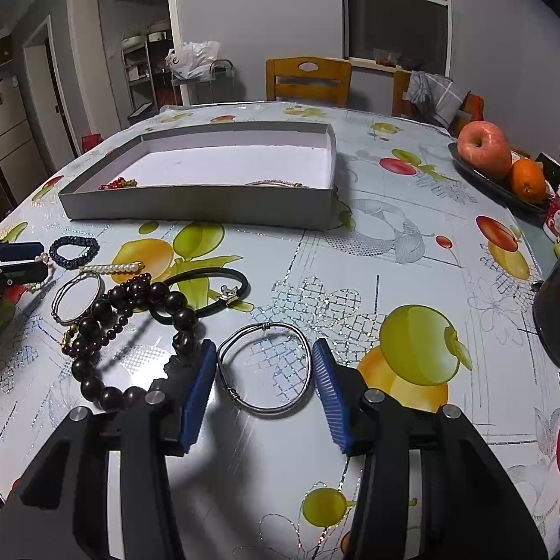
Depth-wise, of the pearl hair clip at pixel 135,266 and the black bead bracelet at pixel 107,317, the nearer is the black bead bracelet.
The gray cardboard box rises 3.7 cm from the tabletop.
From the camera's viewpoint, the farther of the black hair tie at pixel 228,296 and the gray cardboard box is the gray cardboard box.
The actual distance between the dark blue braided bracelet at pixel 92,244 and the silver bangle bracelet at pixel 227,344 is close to 16.8 cm.
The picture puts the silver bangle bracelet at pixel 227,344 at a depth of 13.9 cm.
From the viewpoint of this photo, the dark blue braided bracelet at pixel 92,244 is 20.7 cm away.
